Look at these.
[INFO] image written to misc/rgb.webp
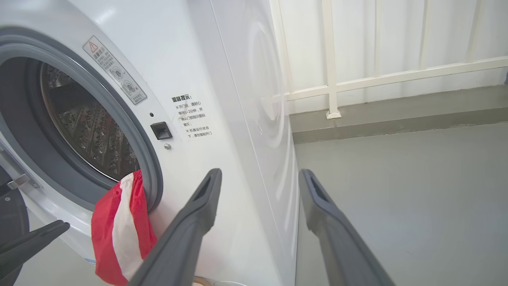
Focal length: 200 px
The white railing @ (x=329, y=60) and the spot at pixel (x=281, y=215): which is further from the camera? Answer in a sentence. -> I think the white railing @ (x=329, y=60).
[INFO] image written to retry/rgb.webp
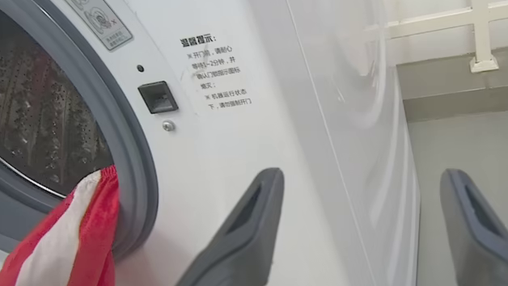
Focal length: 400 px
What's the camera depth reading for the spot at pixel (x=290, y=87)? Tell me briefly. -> Around 9.8 inches.
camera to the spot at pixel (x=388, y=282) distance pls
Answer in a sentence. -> The spot at pixel (x=388, y=282) sits about 17.3 inches away.
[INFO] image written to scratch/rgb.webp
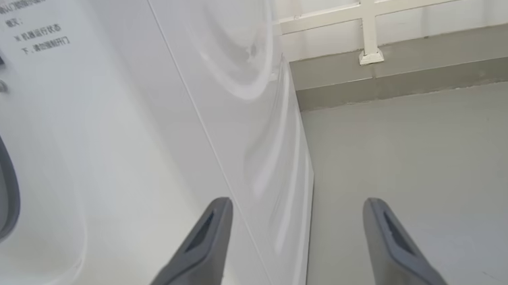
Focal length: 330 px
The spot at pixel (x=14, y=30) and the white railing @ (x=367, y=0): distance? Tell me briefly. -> Roughly 35.3 inches in a straight line.
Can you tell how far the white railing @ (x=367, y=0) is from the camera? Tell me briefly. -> Estimated at 34.8 inches.
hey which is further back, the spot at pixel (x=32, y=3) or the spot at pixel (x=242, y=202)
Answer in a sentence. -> The farther one is the spot at pixel (x=242, y=202).
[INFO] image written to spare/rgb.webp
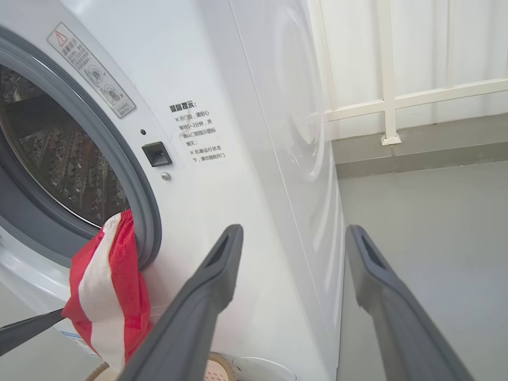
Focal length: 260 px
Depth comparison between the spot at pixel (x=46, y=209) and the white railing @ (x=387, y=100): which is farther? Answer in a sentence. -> It would be the white railing @ (x=387, y=100).
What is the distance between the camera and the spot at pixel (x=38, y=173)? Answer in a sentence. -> Its depth is about 19.4 inches.
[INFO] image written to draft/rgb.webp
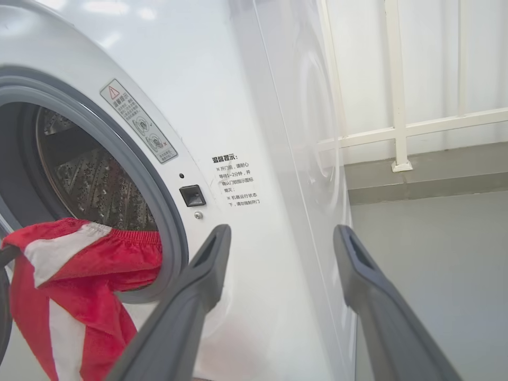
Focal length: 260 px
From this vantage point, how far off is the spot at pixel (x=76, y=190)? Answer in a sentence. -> It's about 22.3 inches away.
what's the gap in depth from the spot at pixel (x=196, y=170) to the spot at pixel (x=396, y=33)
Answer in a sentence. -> Depth difference is 20.2 inches.
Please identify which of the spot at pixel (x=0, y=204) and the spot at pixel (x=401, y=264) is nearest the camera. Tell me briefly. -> Going with the spot at pixel (x=0, y=204).
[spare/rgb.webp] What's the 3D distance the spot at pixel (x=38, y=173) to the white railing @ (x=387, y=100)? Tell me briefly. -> 38.9 inches or so.
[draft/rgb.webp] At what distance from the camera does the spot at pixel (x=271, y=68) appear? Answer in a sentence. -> The depth is 8.3 inches.
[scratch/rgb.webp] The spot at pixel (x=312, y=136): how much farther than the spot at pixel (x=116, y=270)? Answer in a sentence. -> That's about 24.4 inches.
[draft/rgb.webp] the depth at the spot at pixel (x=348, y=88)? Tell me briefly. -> Somewhere near 36.0 inches.
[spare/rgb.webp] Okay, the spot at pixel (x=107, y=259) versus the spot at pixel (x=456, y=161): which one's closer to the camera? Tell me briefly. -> Going with the spot at pixel (x=107, y=259).
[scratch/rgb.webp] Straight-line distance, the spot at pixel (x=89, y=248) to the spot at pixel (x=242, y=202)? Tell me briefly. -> Looks like 5.0 inches.
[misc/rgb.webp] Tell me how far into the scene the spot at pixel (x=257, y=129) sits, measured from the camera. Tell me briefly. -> 11.4 inches.
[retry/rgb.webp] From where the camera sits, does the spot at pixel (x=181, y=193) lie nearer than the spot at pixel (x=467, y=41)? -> yes
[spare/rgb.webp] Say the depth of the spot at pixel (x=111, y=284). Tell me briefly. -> Roughly 12.8 inches from the viewpoint.
